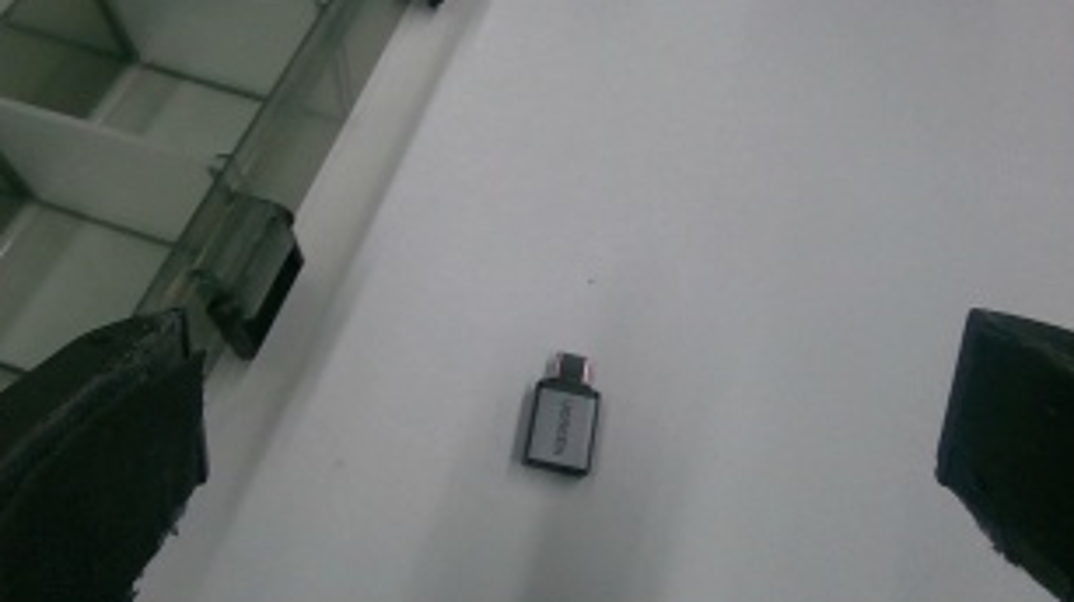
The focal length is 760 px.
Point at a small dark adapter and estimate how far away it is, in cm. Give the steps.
Position in the image: (568, 400)
Opposite edges: (555, 472), (574, 354)
Apparent size = sqrt((574 - 555)^2 + (472 - 354)^2) = 120 px
Real size: about 2.8 cm
Depth = focal length * real size / apparent size = 760 * 2.8 / 120 = 17.7 cm
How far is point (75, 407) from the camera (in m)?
0.064
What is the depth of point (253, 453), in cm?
16.6
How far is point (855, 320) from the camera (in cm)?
18.9
